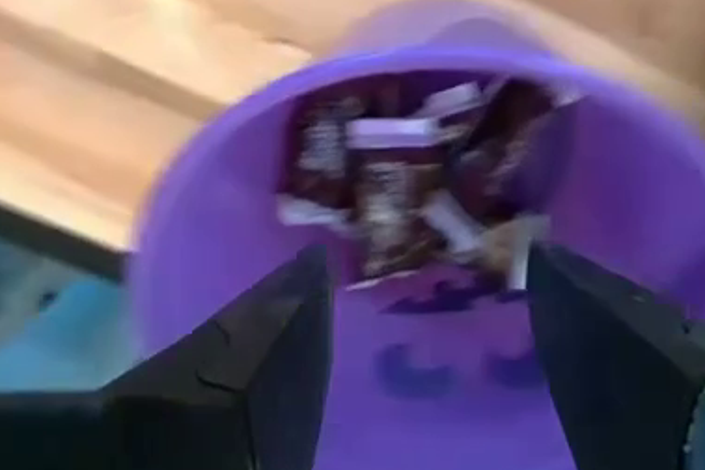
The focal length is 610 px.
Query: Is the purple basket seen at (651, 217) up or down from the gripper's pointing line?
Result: Move down.
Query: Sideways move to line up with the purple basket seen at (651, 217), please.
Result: Around 69mm to the right.
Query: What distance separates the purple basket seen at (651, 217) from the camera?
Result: 179mm.
